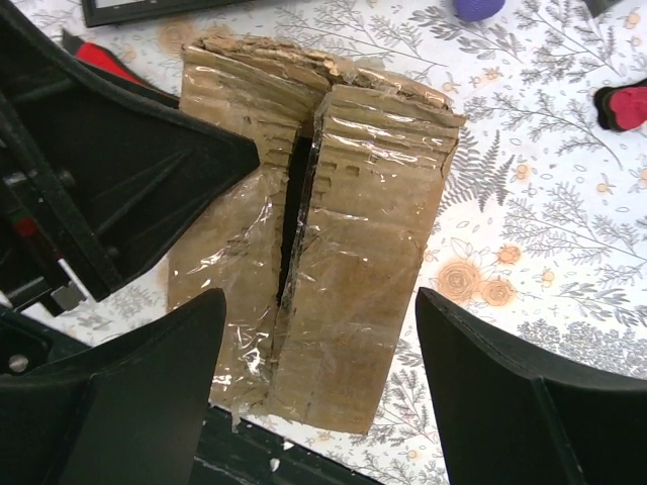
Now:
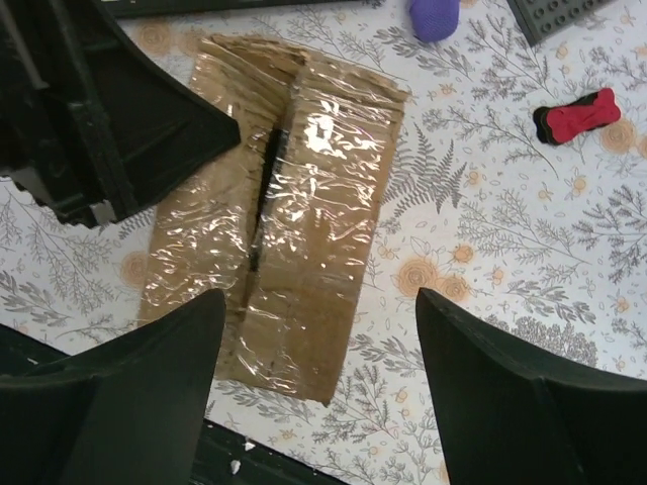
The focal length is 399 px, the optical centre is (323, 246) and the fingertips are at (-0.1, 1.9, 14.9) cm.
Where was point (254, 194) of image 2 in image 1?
[277, 223]
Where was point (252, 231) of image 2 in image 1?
[279, 272]
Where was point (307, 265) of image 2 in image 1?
[342, 316]
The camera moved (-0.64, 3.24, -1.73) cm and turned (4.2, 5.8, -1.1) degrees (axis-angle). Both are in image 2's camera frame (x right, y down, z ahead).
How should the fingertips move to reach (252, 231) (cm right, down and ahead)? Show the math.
Match in image 1: (279, 272)
Lens distortion: small
Corrected for the turn = (279, 272) rotated by (-4.2, -5.8, 1.1) degrees = (236, 301)
Disparity in y = 301 - 231 = 70 px
Pixels from centre = 301 - 246 = 55 px
Depth = (focal length * move down - pixels from centre * move ahead) / disparity = (399 * 3.24 - 55 * (-1.73)) / 70 = (1292.76 - (-95.15)) / 70 = 1387.91 / 70 = 19.8 cm
Right of the camera = (x - centre x) * depth / focal length = (252 - 323) * 19.8 / 399 = -3.5 cm
Down from the camera = (y - centre y) * depth / focal length = (231 - 246) * 19.8 / 399 = -0.7 cm
Offset = (right, down, depth) - fingertips = (-3.5, -0.7, 19.8) - (-0.1, 1.9, 14.9) = (-3.4, -2.6, 4.9) cm
Would closing now pinch that exact spot? no
